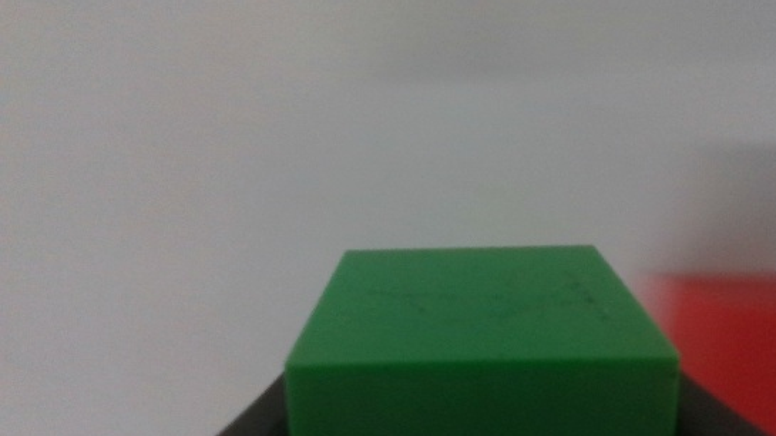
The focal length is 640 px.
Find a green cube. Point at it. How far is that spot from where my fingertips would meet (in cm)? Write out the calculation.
Where the fingertips would meet: at (476, 399), depth: about 11.9 cm
Green cube: at (481, 371), depth: about 8.7 cm
Forward = object depth - fingertip depth = 8.7 - 11.9 = -3.2 cm
Right of the fingertips: about 0.0 cm
Down from the fingertips: about -1.2 cm
Total distance = sqrt(forward^2 + right^2 + down^2) = sqrt((-3.2)^2 + 0.0^2 + (-1.2)^2) = 3.4 cm
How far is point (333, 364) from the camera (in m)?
0.087
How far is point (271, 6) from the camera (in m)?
0.225
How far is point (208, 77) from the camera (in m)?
0.228
